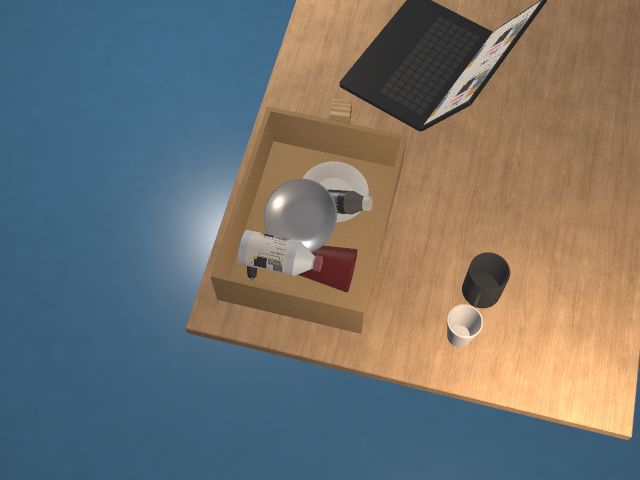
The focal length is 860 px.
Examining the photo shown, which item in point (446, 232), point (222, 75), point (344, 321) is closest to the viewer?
point (344, 321)

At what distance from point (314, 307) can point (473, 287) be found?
31.2 centimetres

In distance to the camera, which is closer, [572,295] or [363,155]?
[572,295]

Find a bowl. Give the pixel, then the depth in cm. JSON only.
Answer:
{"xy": [301, 213], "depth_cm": 172.4}

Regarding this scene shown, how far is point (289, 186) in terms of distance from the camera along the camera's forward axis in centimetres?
171.3

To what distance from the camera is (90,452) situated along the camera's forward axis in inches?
99.56

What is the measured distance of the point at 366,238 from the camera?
5.897 ft

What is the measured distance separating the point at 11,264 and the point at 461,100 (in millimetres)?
1687

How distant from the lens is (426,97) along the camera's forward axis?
193.9 cm

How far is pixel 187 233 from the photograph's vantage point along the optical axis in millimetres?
2838

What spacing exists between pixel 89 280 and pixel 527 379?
1593 mm

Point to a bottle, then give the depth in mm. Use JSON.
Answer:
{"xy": [276, 254], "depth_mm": 1622}

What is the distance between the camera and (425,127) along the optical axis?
188.5 centimetres

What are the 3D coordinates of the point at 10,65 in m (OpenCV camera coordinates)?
(-1.130, -0.637, 3.136)

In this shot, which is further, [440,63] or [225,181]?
[225,181]

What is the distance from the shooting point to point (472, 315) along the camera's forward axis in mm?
1662

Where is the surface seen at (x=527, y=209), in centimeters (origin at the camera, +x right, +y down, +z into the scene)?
(44.2, -6.5, 182.9)

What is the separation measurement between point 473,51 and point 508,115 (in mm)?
183

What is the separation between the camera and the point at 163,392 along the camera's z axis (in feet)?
8.551
